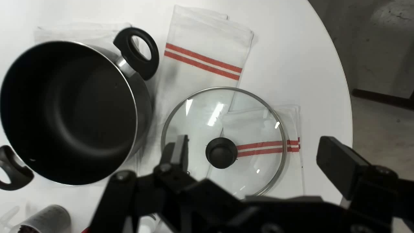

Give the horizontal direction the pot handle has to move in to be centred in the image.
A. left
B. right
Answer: B.
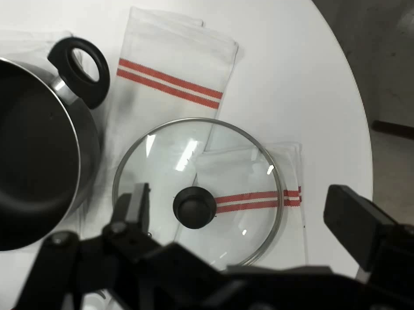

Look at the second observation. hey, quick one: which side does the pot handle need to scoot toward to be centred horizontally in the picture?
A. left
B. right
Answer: B.
